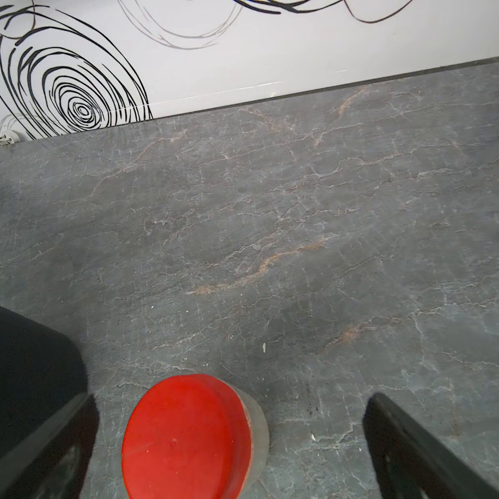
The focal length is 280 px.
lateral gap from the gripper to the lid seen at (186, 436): Left 2.5 cm
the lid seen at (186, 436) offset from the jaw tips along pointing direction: 2.8 cm
